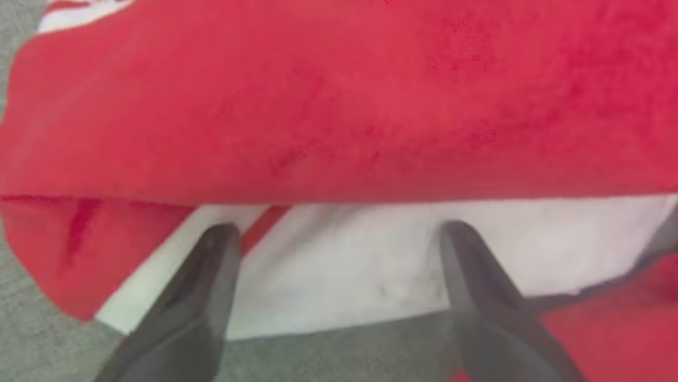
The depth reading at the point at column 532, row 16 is 8.4 centimeters.
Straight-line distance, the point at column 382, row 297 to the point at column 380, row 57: 5.1 centimeters.
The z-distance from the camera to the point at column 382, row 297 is 10.9 centimeters.
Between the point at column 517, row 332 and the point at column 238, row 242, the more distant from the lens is the point at column 238, row 242.
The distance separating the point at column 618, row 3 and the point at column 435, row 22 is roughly 3.1 centimeters.
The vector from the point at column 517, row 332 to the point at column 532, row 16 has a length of 5.2 centimeters.
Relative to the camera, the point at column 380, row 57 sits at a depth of 8.6 centimeters.
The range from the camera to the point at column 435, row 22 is 8.8 centimeters.
